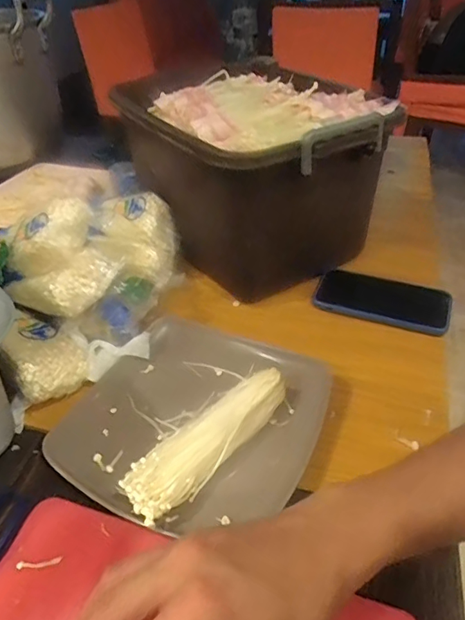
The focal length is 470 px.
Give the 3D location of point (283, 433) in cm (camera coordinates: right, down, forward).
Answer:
(4.4, 10.6, 40.8)

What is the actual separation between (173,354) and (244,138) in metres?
0.241

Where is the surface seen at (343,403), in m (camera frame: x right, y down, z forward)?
(0.101, 0.085, 0.431)

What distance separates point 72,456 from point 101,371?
0.314 feet

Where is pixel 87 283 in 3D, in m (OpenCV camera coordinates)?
(-0.141, -0.026, 0.459)

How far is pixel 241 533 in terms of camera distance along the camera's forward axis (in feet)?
0.874

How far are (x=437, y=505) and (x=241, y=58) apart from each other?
7.602 feet

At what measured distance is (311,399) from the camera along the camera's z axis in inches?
17.01

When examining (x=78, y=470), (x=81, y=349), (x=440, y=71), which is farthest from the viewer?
(x=440, y=71)

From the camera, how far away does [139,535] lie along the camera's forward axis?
32.8 centimetres

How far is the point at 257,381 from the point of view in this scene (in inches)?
15.99

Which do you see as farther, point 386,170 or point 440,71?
point 440,71

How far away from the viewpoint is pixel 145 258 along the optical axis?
53.0 centimetres

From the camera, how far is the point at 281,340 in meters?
0.510

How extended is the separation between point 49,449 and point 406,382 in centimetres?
31.9

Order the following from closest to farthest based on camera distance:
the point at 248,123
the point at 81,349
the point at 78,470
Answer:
the point at 78,470, the point at 81,349, the point at 248,123

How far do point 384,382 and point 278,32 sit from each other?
188.4 cm

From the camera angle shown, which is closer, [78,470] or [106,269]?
[78,470]

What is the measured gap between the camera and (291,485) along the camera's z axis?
14.85 inches

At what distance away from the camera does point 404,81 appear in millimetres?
1891

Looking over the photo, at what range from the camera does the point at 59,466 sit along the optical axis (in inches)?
14.44

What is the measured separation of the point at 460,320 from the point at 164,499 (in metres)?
1.494

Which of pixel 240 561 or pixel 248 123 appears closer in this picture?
pixel 240 561
